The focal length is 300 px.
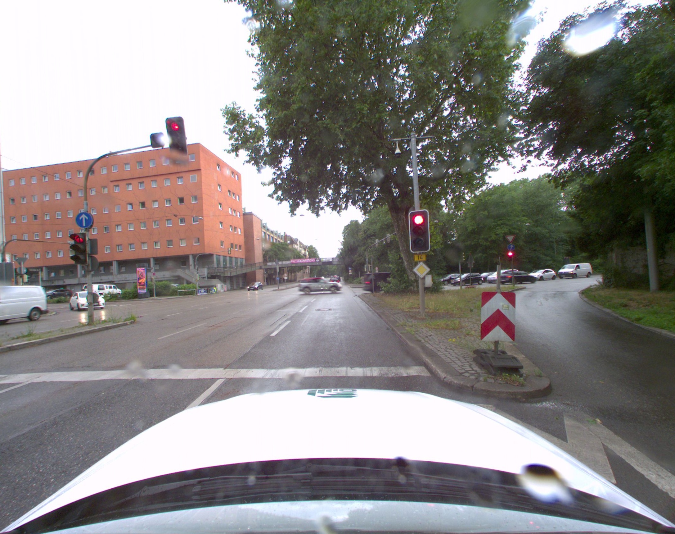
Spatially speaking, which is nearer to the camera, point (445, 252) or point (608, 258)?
point (608, 258)

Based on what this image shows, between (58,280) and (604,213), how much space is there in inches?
3259

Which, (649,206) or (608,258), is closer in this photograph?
(649,206)

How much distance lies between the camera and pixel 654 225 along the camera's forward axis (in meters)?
18.0

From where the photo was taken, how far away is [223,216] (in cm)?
6341

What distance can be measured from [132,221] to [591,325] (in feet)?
226

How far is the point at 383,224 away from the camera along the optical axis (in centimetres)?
5783

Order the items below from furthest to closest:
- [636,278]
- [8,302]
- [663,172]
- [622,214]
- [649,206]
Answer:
[622,214] > [636,278] > [649,206] > [8,302] > [663,172]

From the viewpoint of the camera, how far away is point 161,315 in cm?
1446

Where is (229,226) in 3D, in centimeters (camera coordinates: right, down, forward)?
(-2398, -866, 6579)

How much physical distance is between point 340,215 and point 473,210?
38.0m

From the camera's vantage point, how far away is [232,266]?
6460 centimetres

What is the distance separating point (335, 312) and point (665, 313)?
444 inches

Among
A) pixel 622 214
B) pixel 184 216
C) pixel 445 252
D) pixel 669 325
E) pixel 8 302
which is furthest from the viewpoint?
pixel 445 252

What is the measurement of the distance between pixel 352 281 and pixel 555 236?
1508 inches

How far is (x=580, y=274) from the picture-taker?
1645 inches

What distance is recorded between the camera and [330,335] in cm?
782

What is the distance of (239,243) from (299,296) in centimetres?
4851

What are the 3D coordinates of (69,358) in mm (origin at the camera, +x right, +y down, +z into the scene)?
(-5692, 1926, 6149)

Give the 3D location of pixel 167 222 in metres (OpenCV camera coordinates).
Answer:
(-33.08, -8.52, 57.42)

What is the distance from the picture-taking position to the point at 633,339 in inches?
303

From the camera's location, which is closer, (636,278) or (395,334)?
(395,334)

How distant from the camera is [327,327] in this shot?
9.12m
